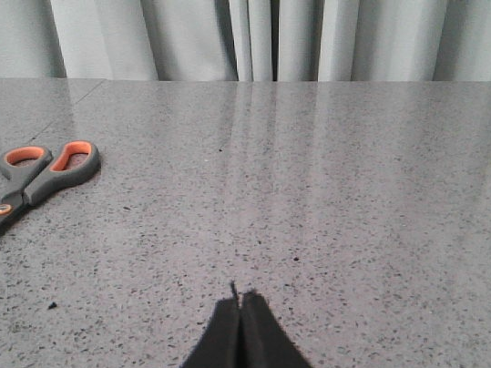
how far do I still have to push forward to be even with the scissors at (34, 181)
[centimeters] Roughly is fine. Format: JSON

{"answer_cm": 22}

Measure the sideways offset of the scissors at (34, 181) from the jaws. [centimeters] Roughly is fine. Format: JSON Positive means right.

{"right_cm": -15}

